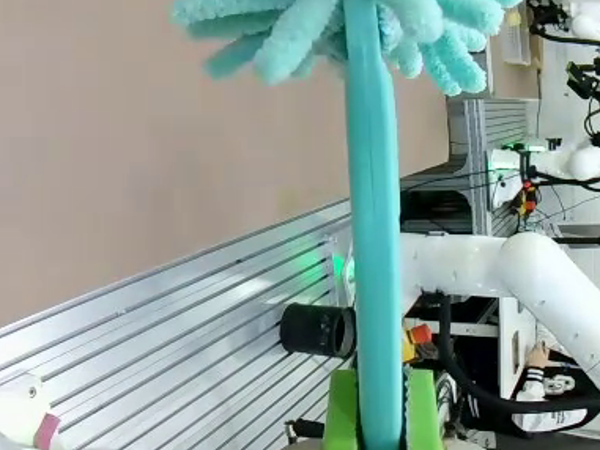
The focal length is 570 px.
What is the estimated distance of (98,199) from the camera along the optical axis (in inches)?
17.21

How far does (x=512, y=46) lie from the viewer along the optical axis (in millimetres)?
1968

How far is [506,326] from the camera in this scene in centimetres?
208.6

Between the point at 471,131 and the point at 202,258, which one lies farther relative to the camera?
the point at 471,131

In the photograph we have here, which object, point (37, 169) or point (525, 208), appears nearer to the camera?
point (37, 169)

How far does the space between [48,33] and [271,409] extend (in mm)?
673

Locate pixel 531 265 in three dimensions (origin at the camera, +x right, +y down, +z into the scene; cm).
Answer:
(36.0, 6.0, 83.3)

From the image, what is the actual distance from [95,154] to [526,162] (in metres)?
1.857

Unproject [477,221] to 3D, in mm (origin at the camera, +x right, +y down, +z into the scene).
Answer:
(658, -20, 2036)

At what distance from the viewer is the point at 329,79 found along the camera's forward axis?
0.749 meters

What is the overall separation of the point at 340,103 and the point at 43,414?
54.3 cm

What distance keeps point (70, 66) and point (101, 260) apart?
15.6cm

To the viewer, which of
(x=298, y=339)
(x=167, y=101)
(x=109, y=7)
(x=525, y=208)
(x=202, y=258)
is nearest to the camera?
(x=109, y=7)

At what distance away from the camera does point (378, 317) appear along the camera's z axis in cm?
12.3

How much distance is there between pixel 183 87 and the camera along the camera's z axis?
0.519 metres

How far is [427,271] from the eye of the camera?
0.980m

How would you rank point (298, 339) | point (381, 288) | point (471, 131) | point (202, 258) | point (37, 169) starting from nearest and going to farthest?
point (381, 288) → point (37, 169) → point (202, 258) → point (298, 339) → point (471, 131)

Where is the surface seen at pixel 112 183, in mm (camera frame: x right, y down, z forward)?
(-154, -35, 450)

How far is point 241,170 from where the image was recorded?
0.593 m

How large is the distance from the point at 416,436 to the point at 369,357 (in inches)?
0.89

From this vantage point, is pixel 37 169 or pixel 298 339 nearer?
pixel 37 169

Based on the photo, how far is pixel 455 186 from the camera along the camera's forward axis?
6.722 ft

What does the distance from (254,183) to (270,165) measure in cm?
3.7
